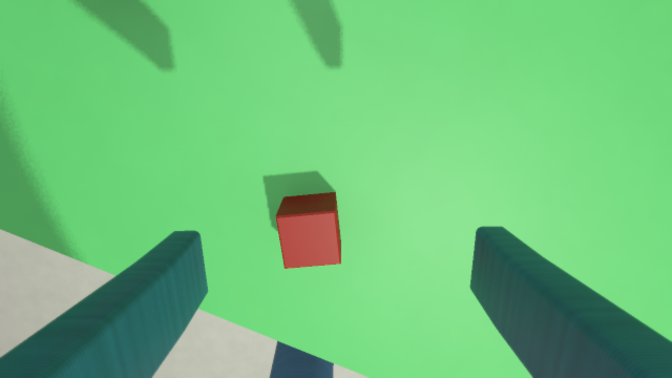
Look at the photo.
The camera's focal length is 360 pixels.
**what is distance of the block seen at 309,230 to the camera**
Approx. 22.7 centimeters

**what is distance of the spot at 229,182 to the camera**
Approx. 25.6 centimeters

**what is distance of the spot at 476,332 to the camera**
Approx. 29.7 centimeters

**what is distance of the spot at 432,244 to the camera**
Approx. 27.1 centimeters

